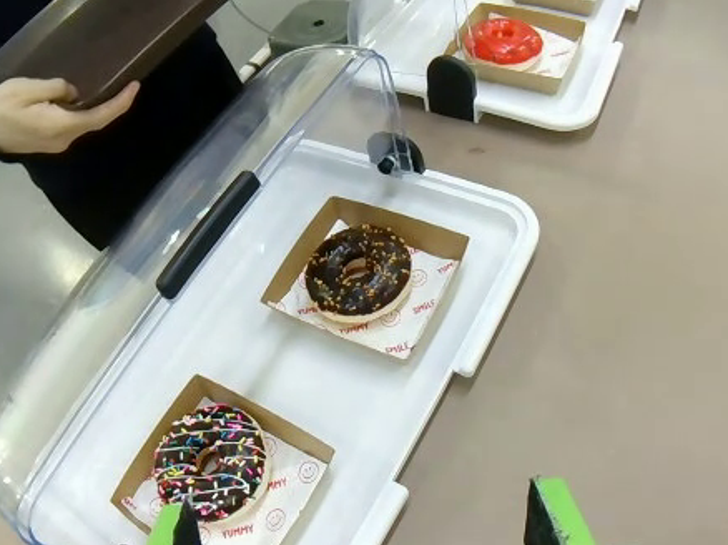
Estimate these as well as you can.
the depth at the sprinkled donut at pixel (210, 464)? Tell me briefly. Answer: The camera sees the sprinkled donut at pixel (210, 464) at a depth of 0.43 m.
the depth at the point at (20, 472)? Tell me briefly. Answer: The camera sees the point at (20, 472) at a depth of 0.31 m.
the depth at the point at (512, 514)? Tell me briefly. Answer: The camera sees the point at (512, 514) at a depth of 0.41 m.
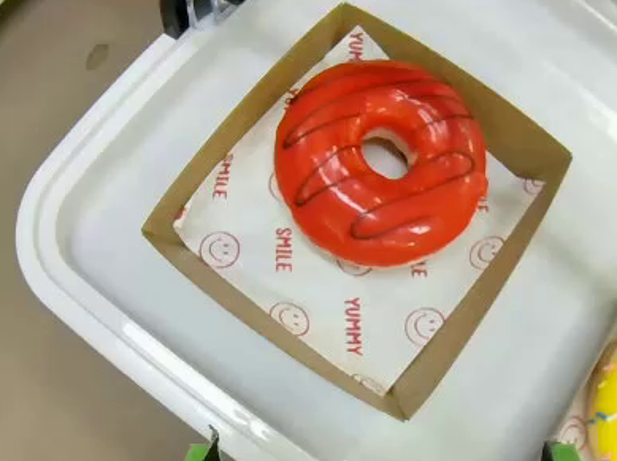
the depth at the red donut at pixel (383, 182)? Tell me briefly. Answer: The camera sees the red donut at pixel (383, 182) at a depth of 0.23 m.
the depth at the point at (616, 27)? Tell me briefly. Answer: The camera sees the point at (616, 27) at a depth of 0.29 m.
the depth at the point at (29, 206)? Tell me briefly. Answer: The camera sees the point at (29, 206) at a depth of 0.23 m.
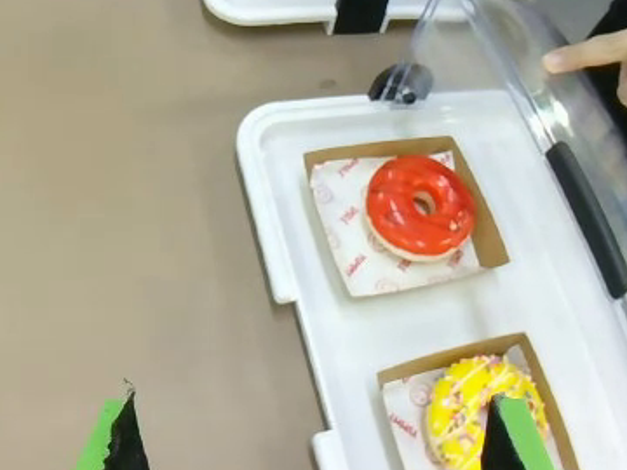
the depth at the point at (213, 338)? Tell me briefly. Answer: The camera sees the point at (213, 338) at a depth of 0.45 m.
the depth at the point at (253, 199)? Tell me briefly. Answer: The camera sees the point at (253, 199) at a depth of 0.48 m.
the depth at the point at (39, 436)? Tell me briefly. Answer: The camera sees the point at (39, 436) at a depth of 0.39 m.
